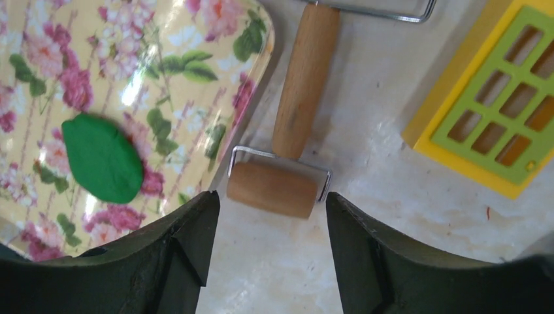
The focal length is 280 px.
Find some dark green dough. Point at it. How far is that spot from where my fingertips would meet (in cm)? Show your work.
Where the fingertips would meet: at (269, 198), depth ≈ 14.9 cm
Dark green dough: at (102, 155), depth ≈ 22.0 cm
Ahead = object depth - fingertip depth = 22.0 - 14.9 = 7.1 cm
Right of the fingertips ≈ -13.3 cm
Down from the fingertips ≈ -2.3 cm
Straight-line distance = √(ahead² + right² + down²) = √(7.1² + (-13.3)² + (-2.3)²) = 15.3 cm
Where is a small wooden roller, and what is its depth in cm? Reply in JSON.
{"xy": [272, 189], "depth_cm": 19.1}
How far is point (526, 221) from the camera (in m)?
0.19
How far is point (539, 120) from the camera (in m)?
0.14
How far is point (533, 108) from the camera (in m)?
0.14
